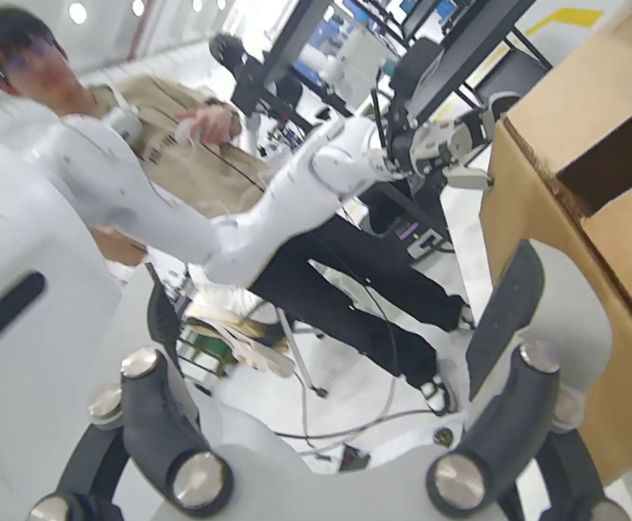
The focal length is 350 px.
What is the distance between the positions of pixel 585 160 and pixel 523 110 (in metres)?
0.097

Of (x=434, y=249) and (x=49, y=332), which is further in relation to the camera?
(x=434, y=249)

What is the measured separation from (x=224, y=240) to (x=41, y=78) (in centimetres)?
56.3

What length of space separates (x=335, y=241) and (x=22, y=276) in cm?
68.6

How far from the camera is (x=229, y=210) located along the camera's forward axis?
806 millimetres

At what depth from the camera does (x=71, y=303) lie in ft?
1.074

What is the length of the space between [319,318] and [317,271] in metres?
0.123

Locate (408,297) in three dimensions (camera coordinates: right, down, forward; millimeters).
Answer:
(275, 124, 1062)

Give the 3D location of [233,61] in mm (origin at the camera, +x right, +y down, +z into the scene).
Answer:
(-435, -997, 1710)

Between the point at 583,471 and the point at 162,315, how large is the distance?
10.8cm

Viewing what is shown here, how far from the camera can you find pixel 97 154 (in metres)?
0.463

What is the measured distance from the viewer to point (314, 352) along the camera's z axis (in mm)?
2146

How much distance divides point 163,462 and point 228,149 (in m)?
0.879

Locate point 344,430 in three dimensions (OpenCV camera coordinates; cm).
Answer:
(11.9, 74.1, 157.1)

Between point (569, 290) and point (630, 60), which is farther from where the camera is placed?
point (630, 60)

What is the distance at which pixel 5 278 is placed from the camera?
27.8 centimetres

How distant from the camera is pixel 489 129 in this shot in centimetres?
39.2

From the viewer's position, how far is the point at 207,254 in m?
0.640

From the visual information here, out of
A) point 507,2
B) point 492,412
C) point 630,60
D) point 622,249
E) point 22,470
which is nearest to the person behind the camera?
point 492,412

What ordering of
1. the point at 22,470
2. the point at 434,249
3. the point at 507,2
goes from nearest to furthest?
the point at 22,470
the point at 507,2
the point at 434,249

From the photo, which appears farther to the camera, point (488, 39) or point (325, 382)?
point (325, 382)

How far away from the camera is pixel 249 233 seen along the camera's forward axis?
2.091ft

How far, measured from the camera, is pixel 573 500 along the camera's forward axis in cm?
6.6
